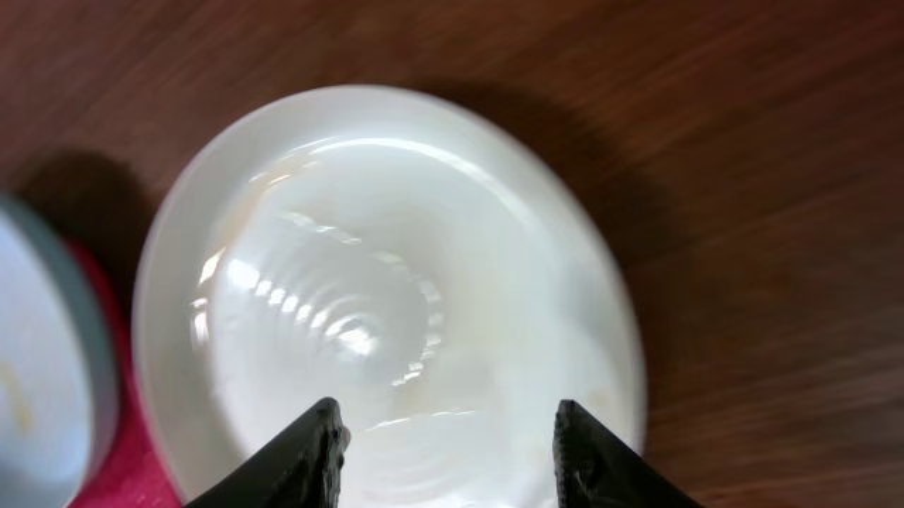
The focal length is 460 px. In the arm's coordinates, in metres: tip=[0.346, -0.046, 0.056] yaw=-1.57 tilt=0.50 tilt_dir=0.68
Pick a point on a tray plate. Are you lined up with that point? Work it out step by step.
Tray plate: pixel (28, 354)
Spot straight below the gripper: (509, 348)
Error right in the picture ≈ -0.261 m
Error up in the picture ≈ -0.029 m
Picture right, in the arm's axes = (cos(yaw), sin(yaw)) = (cos(-1.57), sin(-1.57)) = (0.001, -1.000)
Picture up, in the arm's axes = (-sin(yaw), cos(yaw)) = (1.000, 0.001)
Move = error right × picture right + error up × picture up = -0.261 × (0.001, -1.000) + (-0.029) × (1.000, 0.001) = (-0.029, 0.261) m
New position = tip + move = (0.346, -0.046) + (-0.029, 0.261) = (0.317, 0.215) m
Distance to move = √((-0.029)² + 0.261²) = 0.263 m
Lined up (within 0.02 m)? 0.263 ≥ 0.02, so no
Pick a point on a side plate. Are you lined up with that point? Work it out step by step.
Side plate: pixel (383, 284)
Spot straight below the gripper: (509, 348)
Error right in the picture ≈ -0.048 m
Error up in the picture ≈ 0.020 m
Picture right, in the arm's axes = (cos(yaw), sin(yaw)) = (cos(-1.57), sin(-1.57)) = (0.001, -1.000)
Picture up, in the arm's axes = (-sin(yaw), cos(yaw)) = (1.000, 0.001)
Move = error right × picture right + error up × picture up = -0.048 × (0.001, -1.000) + 0.020 × (1.000, 0.001) = (0.020, 0.048) m
New position = tip + move = (0.346, -0.046) + (0.020, 0.048) = (0.366, 0.002) m
Distance to move = √(0.020² + 0.048²) = 0.052 m
Lined up (within 0.02 m)? 0.052 ≥ 0.02, so no
